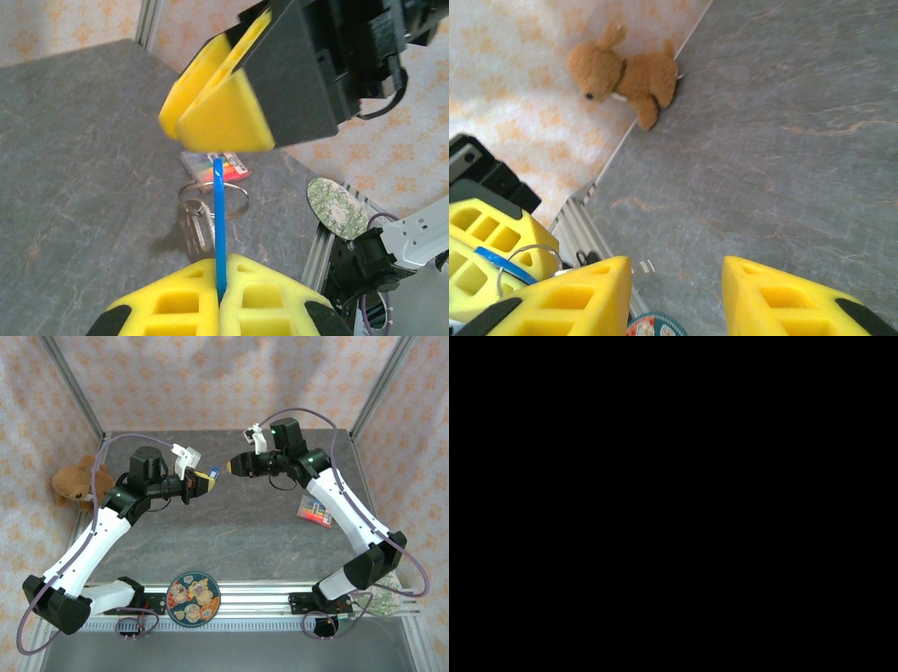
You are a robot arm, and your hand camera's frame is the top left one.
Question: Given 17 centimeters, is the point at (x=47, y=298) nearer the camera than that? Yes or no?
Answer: No.

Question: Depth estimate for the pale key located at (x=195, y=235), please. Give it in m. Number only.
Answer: 0.473

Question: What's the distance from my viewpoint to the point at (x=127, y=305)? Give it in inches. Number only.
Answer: 2.4

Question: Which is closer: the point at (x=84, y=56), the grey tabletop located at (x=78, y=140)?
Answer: grey tabletop located at (x=78, y=140)

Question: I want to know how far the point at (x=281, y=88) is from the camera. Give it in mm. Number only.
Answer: 105

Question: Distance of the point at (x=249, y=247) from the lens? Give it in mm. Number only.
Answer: 501

